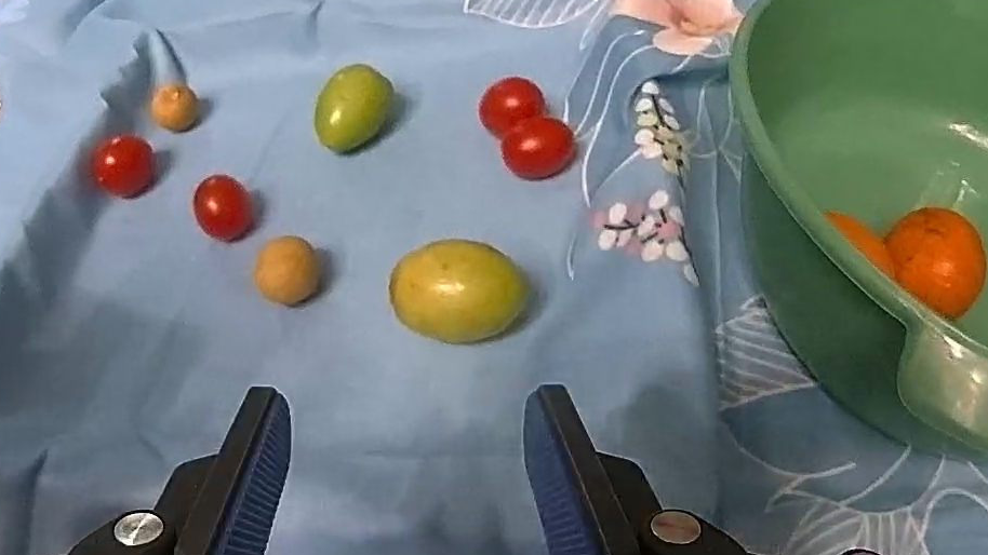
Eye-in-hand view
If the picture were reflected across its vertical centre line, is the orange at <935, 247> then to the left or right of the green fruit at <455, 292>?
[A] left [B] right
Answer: A
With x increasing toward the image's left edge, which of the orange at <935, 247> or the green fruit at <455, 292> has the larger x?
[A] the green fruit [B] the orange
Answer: A
